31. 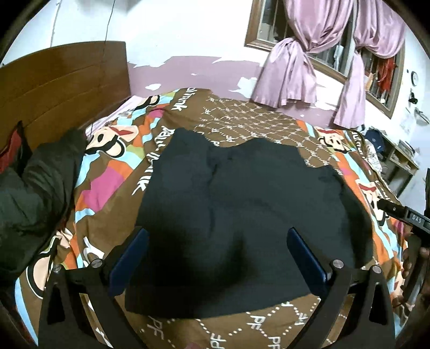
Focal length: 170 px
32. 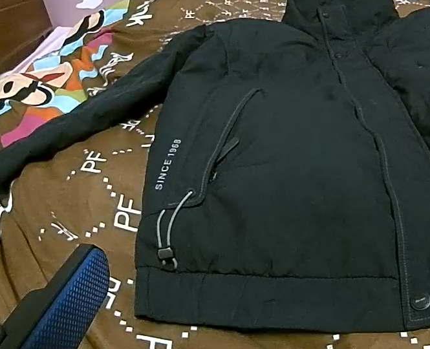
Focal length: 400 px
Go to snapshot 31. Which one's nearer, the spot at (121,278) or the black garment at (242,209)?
the spot at (121,278)
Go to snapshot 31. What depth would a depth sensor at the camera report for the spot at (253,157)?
28.0 cm
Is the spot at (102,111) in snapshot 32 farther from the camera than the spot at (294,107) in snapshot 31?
nope
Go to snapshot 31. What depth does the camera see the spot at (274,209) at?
23.1 cm
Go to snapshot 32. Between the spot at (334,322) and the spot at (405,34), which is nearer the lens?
the spot at (334,322)
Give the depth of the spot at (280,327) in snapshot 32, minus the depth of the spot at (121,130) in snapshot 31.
-35.9 cm
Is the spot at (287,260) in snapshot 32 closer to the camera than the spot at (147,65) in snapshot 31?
yep
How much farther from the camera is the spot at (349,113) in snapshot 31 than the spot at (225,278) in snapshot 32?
67.8 cm
